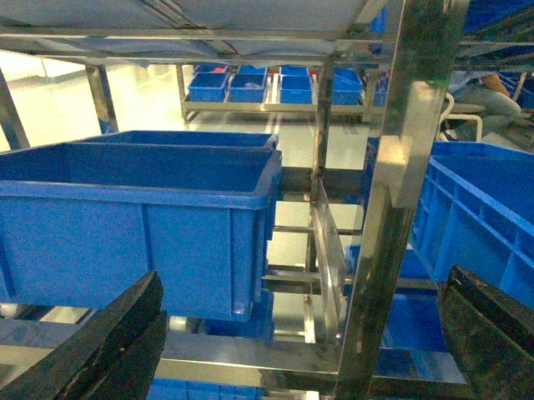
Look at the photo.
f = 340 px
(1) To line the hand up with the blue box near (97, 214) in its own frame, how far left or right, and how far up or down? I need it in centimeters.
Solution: Aligning the claw with the blue box near (97, 214) in gripper coordinates takes 21.1 centimeters to the left and 13.7 centimeters down.
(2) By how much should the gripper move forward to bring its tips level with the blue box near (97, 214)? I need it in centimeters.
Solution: Approx. 26.0 centimeters.
